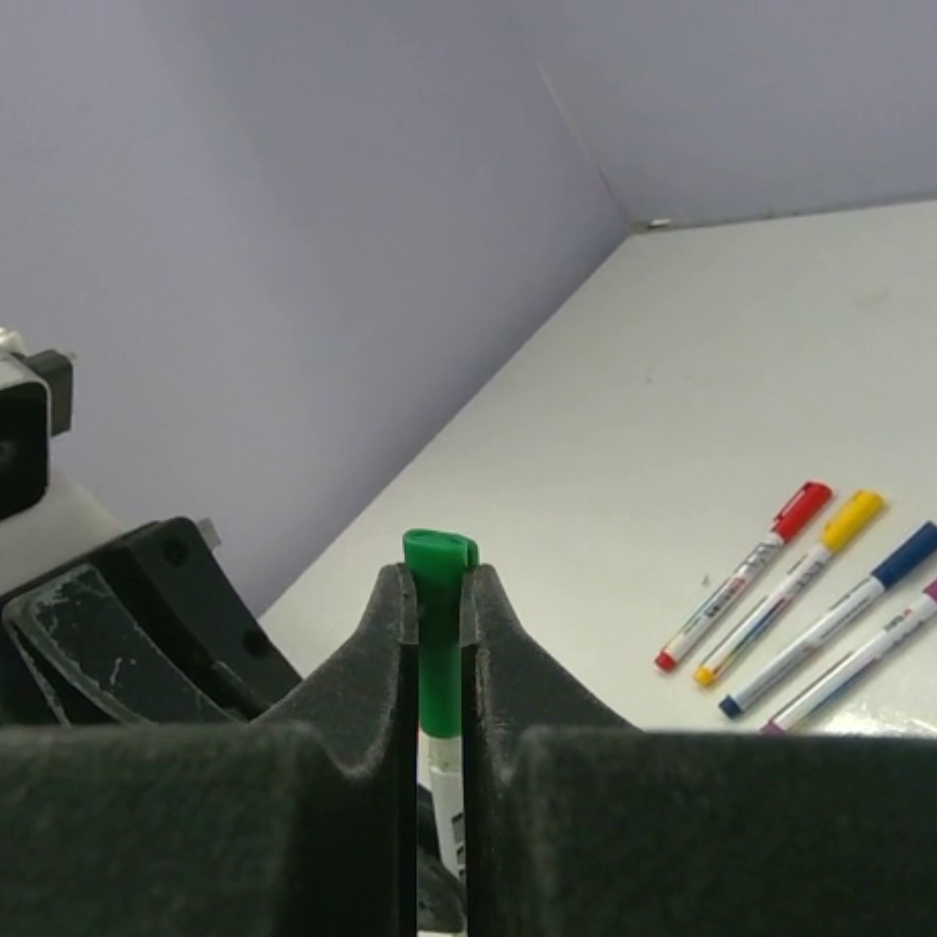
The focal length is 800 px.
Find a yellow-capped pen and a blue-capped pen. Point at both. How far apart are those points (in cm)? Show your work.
Yellow-capped pen: pixel (856, 513), depth ~ 42.6 cm
Blue-capped pen: pixel (929, 537), depth ~ 38.7 cm
Gap in the image plane ~ 2.0 cm
Depth gap = 42.6 - 38.7 = 3.9 cm
Straight-line distance = sqrt(gap in the image plane**2 + depth gap**2) = sqrt(2.0**2 + 3.9**2) = 4.4 cm
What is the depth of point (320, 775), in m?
0.041
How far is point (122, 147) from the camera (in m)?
0.687
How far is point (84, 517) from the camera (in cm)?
21.5
